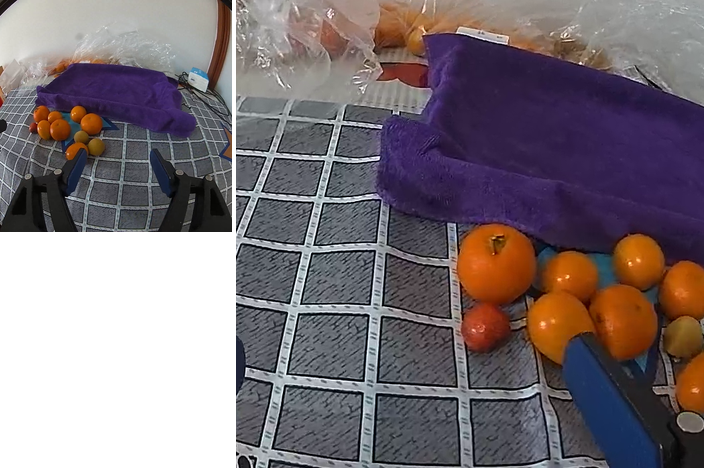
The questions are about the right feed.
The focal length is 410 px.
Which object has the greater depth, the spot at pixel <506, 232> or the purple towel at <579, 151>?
purple towel at <579, 151>
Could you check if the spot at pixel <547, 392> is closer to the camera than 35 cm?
Yes
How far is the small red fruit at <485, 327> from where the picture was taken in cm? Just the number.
19.2
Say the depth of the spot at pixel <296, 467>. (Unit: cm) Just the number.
13.8
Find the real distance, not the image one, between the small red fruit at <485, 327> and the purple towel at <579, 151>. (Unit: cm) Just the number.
19.5
